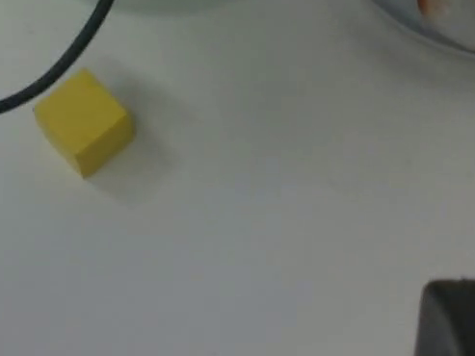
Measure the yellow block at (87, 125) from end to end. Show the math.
Physical span ≈ 4.6 cm
Endpoints: (55, 89), (114, 155)
Span in pixels = √((114 − 55)² + (155 − 89)²) = 89 px
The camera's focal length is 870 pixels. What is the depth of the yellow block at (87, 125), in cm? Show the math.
Distance = focal length × physical span ÷ span in pixels = 870 × 4.6 ÷ 89 = 45.0 cm
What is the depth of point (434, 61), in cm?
46.9
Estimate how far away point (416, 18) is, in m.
0.475
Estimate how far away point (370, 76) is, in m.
0.468
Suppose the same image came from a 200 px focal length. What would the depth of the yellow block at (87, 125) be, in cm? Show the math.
Distance = focal length × physical span ÷ span in pixels = 200 × 4.6 ÷ 89 = 10.3 cm
